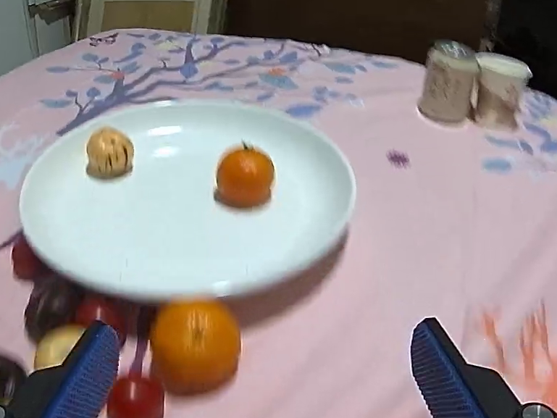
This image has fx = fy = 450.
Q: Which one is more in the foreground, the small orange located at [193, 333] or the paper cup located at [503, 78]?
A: the small orange
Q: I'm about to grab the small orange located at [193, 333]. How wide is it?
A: 46mm
